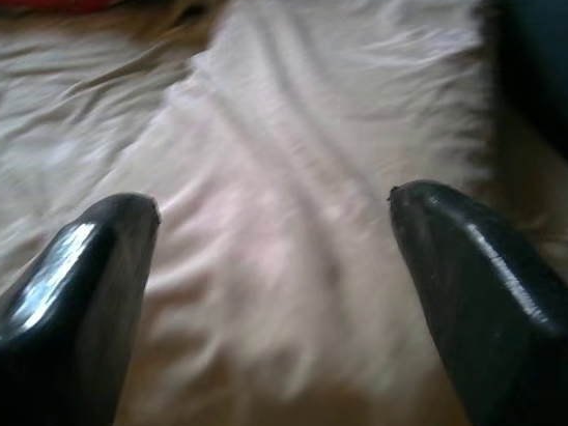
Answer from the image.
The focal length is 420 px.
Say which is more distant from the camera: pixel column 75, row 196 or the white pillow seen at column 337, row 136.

pixel column 75, row 196

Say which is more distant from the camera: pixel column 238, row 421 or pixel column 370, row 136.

pixel column 370, row 136

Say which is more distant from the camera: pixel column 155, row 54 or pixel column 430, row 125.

pixel column 155, row 54

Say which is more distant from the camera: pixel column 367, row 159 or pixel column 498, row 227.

pixel column 367, row 159

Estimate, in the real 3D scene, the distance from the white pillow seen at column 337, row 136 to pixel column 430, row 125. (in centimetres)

7.9 cm

